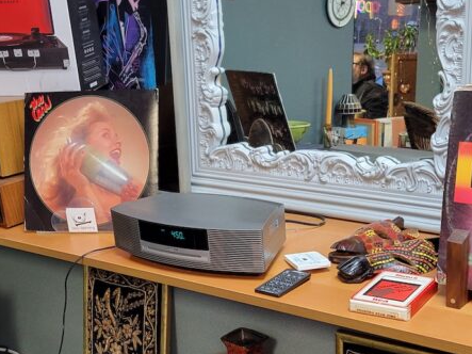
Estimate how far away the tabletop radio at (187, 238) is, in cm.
161.8
